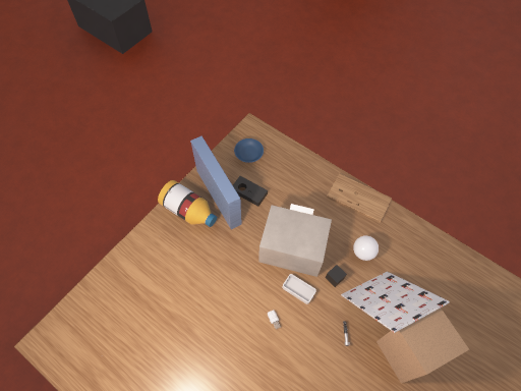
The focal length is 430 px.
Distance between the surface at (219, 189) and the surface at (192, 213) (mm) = 95
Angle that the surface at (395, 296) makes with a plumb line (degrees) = 38
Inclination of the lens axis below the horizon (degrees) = 61
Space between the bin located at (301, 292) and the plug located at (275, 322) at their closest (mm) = 53
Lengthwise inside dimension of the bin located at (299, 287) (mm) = 65
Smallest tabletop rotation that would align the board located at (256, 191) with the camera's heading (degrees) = 60
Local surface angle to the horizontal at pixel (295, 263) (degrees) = 90
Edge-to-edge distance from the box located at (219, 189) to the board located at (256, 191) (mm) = 21
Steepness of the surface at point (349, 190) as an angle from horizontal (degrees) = 1
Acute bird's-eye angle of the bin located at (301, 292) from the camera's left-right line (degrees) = 34
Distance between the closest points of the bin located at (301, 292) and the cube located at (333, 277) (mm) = 41
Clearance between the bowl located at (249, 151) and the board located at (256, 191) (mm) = 44
